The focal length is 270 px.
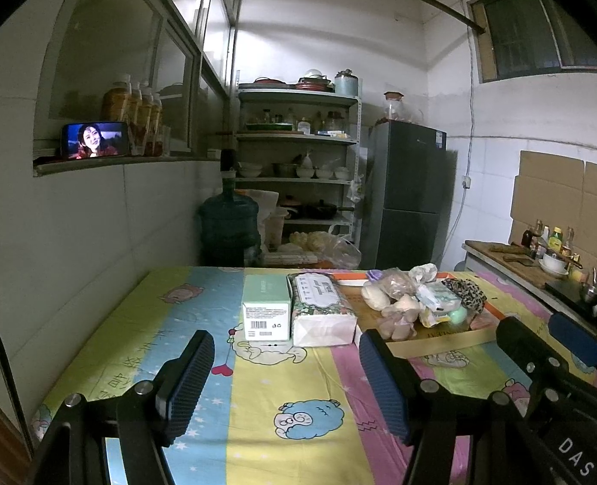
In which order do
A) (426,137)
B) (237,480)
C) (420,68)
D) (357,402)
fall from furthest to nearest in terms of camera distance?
(420,68) > (426,137) > (357,402) > (237,480)

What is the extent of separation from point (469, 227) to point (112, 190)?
2.33 metres

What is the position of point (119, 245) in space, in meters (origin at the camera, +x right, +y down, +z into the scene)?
(-0.361, -0.001, 0.447)

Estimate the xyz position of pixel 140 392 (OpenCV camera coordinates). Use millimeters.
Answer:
(-51, 47, 63)

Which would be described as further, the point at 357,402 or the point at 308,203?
the point at 308,203

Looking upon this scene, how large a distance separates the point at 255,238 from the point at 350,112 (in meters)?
1.66

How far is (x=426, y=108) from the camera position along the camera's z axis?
91.53 inches

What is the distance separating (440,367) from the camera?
29.7cm

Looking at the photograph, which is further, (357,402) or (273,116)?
(273,116)

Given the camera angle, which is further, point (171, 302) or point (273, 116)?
point (273, 116)

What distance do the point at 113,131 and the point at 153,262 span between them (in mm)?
367

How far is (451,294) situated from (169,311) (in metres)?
0.48

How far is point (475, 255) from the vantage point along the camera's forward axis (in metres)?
1.18

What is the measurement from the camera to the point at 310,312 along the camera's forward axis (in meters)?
0.33

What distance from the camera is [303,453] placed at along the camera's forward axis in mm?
188

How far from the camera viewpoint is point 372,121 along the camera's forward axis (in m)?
2.32

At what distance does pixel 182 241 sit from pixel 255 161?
4.990 ft

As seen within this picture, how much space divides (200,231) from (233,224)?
167mm

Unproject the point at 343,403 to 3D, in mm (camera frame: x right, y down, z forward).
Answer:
(52, 178, 251)

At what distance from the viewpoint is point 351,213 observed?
2238 millimetres

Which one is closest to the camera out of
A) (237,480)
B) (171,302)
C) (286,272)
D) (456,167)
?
(237,480)

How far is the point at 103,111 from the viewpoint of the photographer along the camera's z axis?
0.36 m

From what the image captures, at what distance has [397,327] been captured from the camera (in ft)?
1.16
